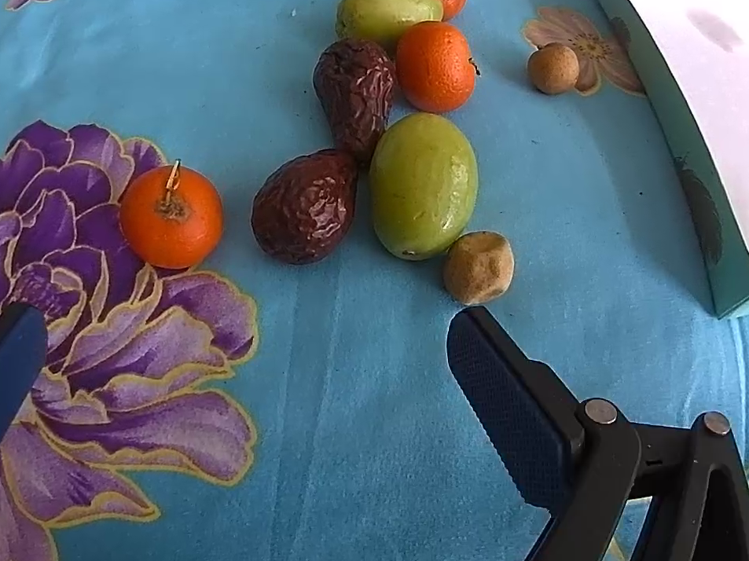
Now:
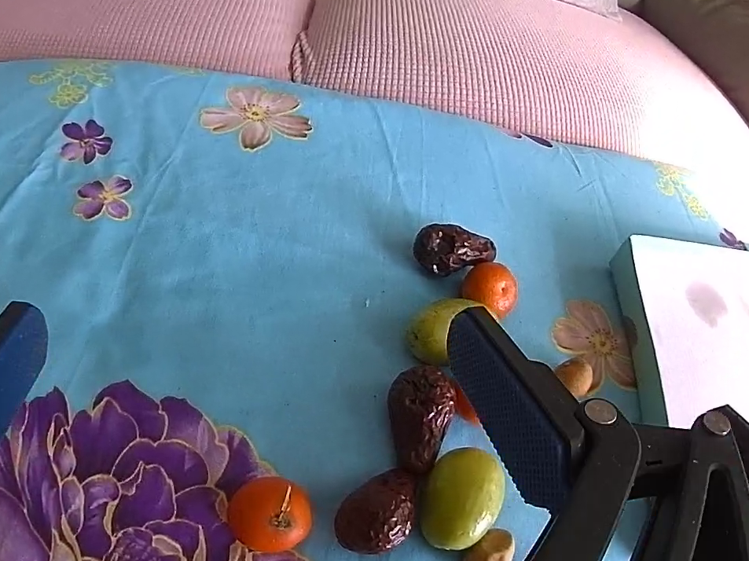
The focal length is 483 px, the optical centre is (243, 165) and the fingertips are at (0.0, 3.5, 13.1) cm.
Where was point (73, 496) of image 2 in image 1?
out of view
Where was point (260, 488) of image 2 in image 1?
[148, 176]
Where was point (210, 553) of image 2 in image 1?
[113, 283]
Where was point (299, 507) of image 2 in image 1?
[195, 192]
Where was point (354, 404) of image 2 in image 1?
[283, 98]
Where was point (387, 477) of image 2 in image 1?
[315, 155]
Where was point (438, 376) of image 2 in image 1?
[363, 43]
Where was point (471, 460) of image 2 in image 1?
[418, 122]
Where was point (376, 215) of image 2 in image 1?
out of view
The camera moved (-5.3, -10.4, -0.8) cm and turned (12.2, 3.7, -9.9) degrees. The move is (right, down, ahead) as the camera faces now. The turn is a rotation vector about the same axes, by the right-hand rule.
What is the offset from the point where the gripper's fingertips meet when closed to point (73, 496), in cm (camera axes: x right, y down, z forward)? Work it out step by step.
Match in image 1: out of view, so can't triangulate
Depth ≈ 17.6 cm
Right of the camera ≈ -7.9 cm
Down from the camera ≈ 15.4 cm
Offset = (right, down, depth) - fingertips = (-7.9, 15.4, 17.6) - (0.0, 3.5, 13.1) = (-7.9, 11.9, 4.5) cm
Between the fingers? no
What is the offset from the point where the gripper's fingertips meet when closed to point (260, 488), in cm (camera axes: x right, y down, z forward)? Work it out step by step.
Match in image 1: (148, 176)
Lens distortion: too large to triangulate
Depth ≈ 17.0 cm
Right of the camera ≈ 0.7 cm
Down from the camera ≈ 13.6 cm
Offset = (right, down, depth) - fingertips = (0.7, 13.6, 17.0) - (0.0, 3.5, 13.1) = (0.7, 10.1, 3.9) cm
Between the fingers? no
